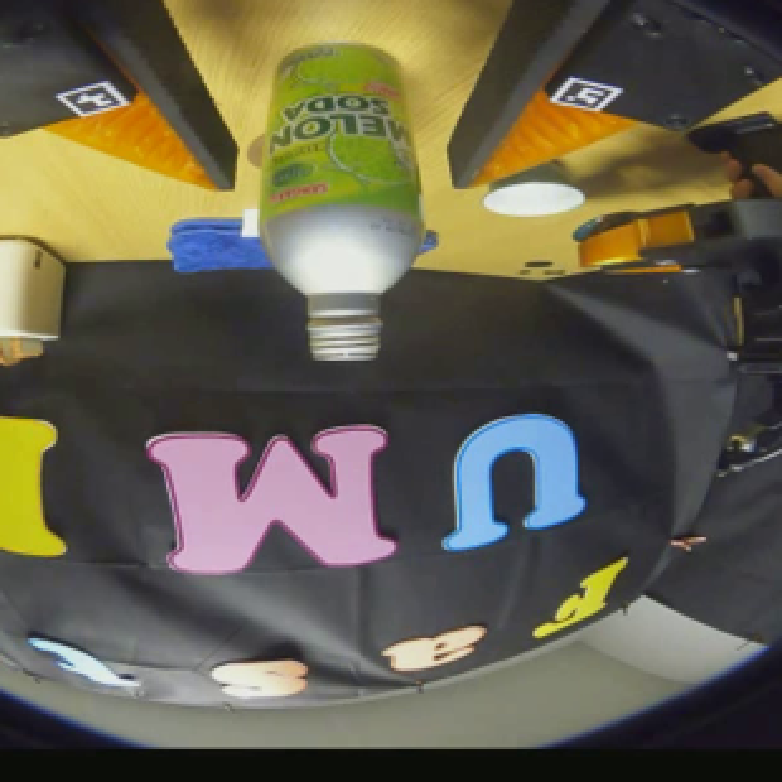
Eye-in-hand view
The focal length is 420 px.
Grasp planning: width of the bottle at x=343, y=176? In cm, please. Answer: 5.7 centimetres
